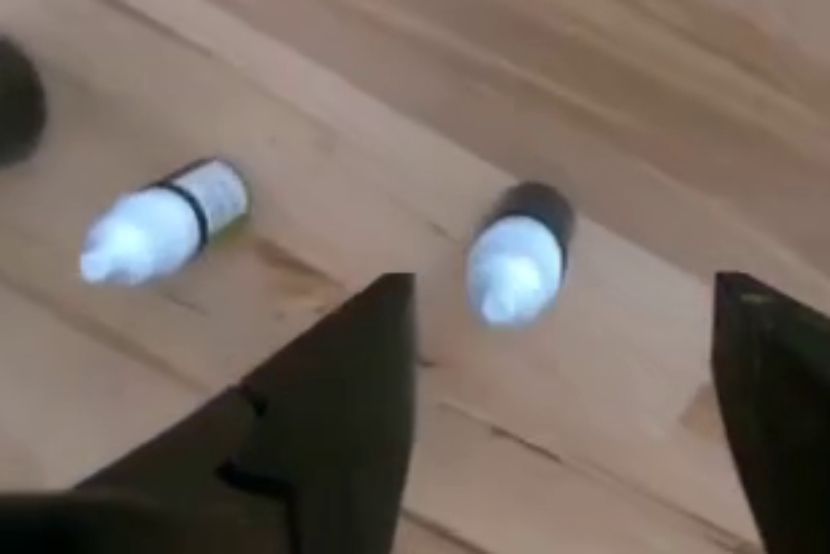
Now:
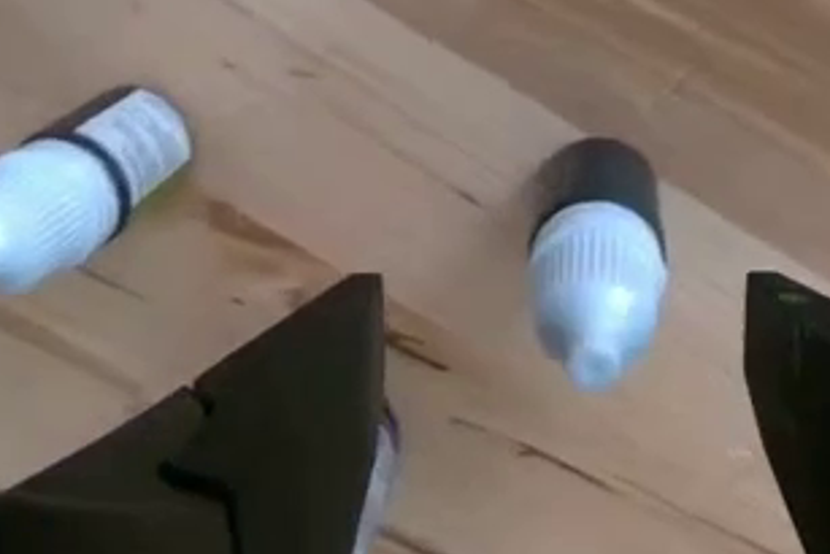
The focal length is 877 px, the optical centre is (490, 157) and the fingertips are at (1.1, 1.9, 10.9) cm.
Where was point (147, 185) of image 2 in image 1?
[218, 221]
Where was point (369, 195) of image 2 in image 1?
[371, 231]
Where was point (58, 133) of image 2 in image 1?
[161, 184]
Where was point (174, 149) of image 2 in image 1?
[237, 199]
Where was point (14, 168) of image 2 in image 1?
[134, 203]
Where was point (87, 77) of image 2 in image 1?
[179, 154]
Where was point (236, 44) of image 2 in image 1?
[280, 127]
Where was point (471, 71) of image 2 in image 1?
[440, 140]
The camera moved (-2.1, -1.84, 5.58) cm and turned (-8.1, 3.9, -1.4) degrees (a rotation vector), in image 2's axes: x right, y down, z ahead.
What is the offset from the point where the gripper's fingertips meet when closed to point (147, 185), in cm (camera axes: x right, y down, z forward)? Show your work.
In image 1: (218, 221)
Lens distortion: small
With the camera's turn undone = (218, 221) rotated by (8.1, -3.9, 1.4) degrees = (151, 89)
Disparity in y = 89 − 185 = -96 px
Pixels from centre = 89 − 157 = -68 px
Depth = (focal length × move down − pixels from centre × move ahead) / disparity = (877 × (-1.84) − (-68) × 5.58) / (-96) = (-1613.68 − (-379.44)) / (-96) = -1234.24 / (-96) = 12.9 cm
Right of the camera = (x − centre x) × depth / focal length = (147 − 490) × 12.9 / 877 = -5.0 cm
Down from the camera = (y − centre y) × depth / focal length = (185 − 157) × 12.9 / 877 = 0.4 cm
Offset = (right, down, depth) − fingertips = (-5.0, 0.4, 12.9) − (1.1, 1.9, 10.9) = (-6.1, -1.5, 2.0) cm
Would the fingertips close on that exact spot? no
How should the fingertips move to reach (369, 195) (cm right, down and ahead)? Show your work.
In image 1: (371, 231)
Lens distortion: small
With the camera's turn undone = (371, 231) rotated by (8.1, -3.9, 1.4) degrees = (309, 103)
Disparity in y = 103 − 195 = -92 px
Pixels from centre = 103 − 157 = -54 px
Depth = (focal length × move down − pixels from centre × move ahead) / disparity = (877 × (-1.84) − (-54) × 5.58) / (-92) = (-1613.68 − (-301.32)) / (-92) = -1312.36 / (-92) = 14.3 cm
Right of the camera = (x − centre x) × depth / focal length = (369 − 490) × 14.3 / 877 = -2.0 cm
Down from the camera = (y − centre y) × depth / focal length = (195 − 157) × 14.3 / 877 = 0.6 cm
Offset = (right, down, depth) − fingertips = (-2.0, 0.6, 14.3) − (1.1, 1.9, 10.9) = (-3.1, -1.3, 3.4) cm
Would the fingertips close on that exact spot? no
